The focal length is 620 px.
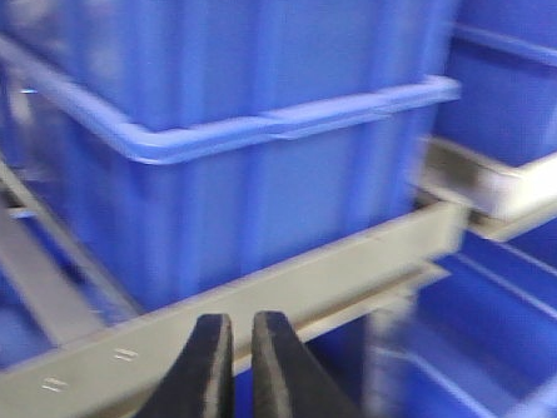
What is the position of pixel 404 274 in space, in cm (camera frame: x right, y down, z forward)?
(14.4, 7.6, 72.5)

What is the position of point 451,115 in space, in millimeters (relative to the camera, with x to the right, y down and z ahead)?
(249, -136, 921)

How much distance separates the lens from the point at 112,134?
0.452 metres

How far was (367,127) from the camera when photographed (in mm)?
588

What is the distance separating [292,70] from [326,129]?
0.201 feet

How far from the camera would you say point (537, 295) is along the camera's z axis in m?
1.282

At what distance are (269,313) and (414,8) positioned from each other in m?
0.506

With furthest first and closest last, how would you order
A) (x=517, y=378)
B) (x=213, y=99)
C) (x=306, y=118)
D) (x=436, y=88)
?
(x=517, y=378), (x=436, y=88), (x=306, y=118), (x=213, y=99)

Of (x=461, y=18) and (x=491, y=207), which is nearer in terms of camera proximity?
(x=491, y=207)

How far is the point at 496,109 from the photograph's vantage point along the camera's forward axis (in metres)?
0.825

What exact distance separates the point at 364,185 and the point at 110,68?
28.5cm

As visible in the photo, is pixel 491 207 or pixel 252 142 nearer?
pixel 252 142

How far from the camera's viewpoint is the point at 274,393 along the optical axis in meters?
0.087

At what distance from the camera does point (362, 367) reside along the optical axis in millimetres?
1041

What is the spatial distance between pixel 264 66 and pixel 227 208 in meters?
0.120

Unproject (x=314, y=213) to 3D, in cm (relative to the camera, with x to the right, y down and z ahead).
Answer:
(3.4, 0.4, 59.9)

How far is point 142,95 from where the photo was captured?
1.443 feet

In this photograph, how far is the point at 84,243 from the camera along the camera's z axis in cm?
59.5

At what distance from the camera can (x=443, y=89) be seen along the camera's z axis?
61.4 centimetres

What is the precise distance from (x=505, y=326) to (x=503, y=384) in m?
0.138

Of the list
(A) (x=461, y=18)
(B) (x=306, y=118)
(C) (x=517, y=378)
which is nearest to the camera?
(B) (x=306, y=118)

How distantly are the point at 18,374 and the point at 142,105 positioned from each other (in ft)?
0.693

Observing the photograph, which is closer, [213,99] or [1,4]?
[213,99]
